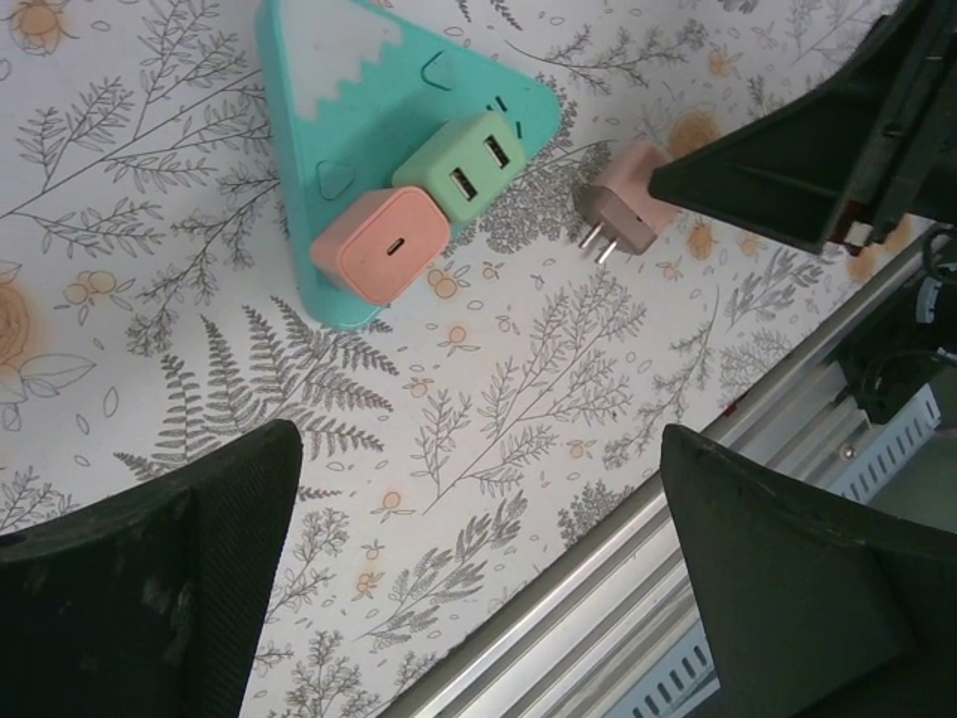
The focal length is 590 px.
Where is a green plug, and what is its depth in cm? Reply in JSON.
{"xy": [465, 168], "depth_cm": 21.0}
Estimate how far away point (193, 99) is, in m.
0.248
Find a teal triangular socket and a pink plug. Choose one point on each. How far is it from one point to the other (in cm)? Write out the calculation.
Teal triangular socket: at (299, 90), depth ≈ 21.9 cm
Pink plug: at (382, 249), depth ≈ 20.5 cm
Gap in the image plane ≈ 7.1 cm
Depth gap = 21.9 - 20.5 = 1.4 cm
Straight-line distance = sqrt(gap in the image plane^2 + depth gap^2) = sqrt(7.1^2 + 1.4^2) = 7.2 cm
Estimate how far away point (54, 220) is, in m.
0.233
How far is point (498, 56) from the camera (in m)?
0.296
